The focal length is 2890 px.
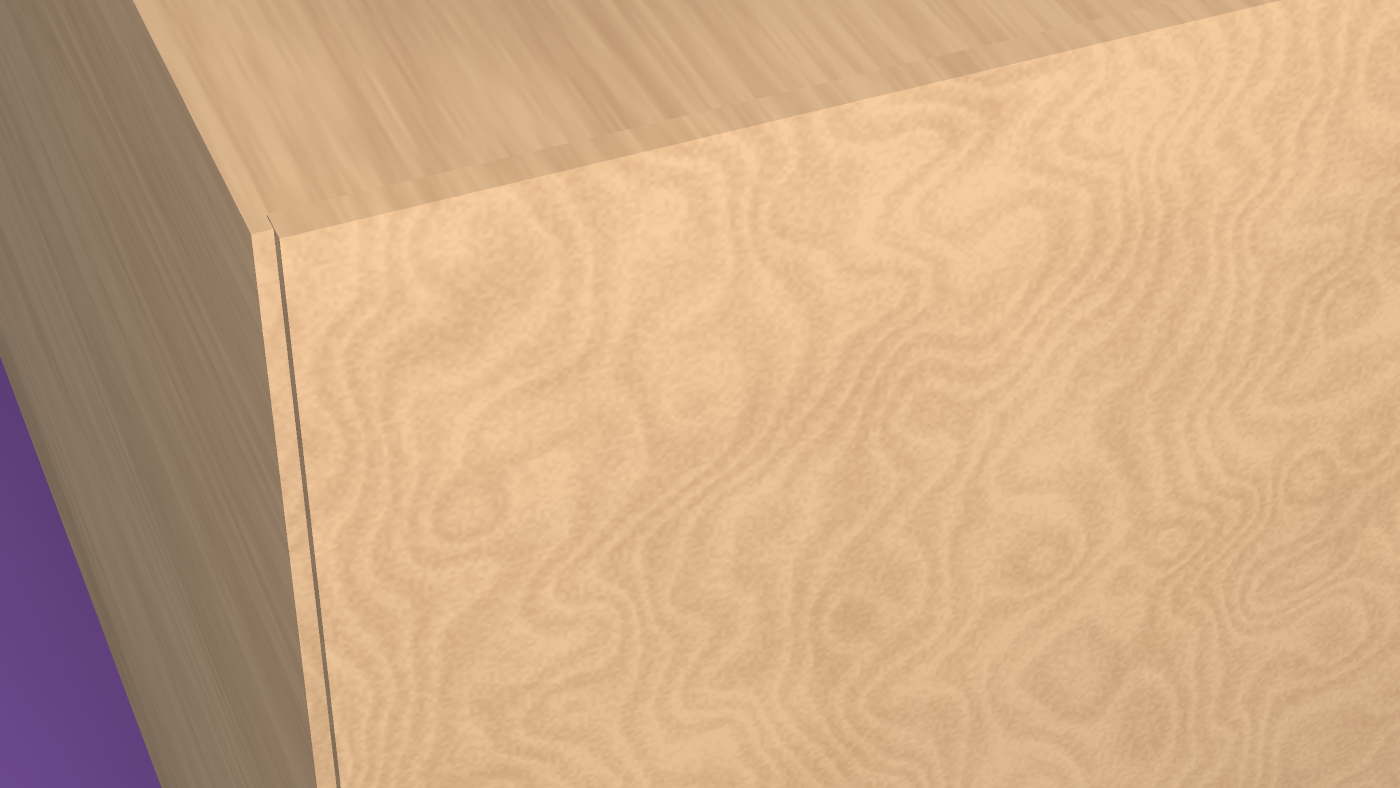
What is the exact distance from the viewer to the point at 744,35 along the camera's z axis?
480mm

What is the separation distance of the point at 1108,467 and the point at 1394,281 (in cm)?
6.4

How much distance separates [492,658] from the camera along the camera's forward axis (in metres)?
0.51

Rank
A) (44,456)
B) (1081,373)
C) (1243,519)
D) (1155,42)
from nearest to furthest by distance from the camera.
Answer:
(1155,42) → (1081,373) → (1243,519) → (44,456)

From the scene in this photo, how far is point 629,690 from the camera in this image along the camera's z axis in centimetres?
52.7

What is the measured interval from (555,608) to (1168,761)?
0.17 m

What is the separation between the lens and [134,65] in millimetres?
504

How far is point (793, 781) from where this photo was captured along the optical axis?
1.844 ft

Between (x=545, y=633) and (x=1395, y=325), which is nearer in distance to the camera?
(x=545, y=633)

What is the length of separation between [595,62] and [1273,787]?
25.3cm

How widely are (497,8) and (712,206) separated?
2.13 inches

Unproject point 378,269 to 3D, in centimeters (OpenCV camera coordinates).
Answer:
(-5.0, -1.9, 44.6)

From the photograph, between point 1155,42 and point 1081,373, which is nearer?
point 1155,42

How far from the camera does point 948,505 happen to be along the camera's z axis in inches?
20.93

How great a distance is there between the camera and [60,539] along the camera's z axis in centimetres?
85.9

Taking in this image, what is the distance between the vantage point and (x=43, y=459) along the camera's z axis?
2.858 feet

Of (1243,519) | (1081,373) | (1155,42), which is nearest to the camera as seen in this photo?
(1155,42)

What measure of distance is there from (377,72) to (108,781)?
1.203ft

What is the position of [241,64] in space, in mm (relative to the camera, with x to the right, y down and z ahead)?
(-75, -54, 473)

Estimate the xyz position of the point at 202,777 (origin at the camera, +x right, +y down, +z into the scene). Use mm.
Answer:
(-118, 91, 683)

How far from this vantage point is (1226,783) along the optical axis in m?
0.62

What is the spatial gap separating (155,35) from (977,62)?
0.14 meters
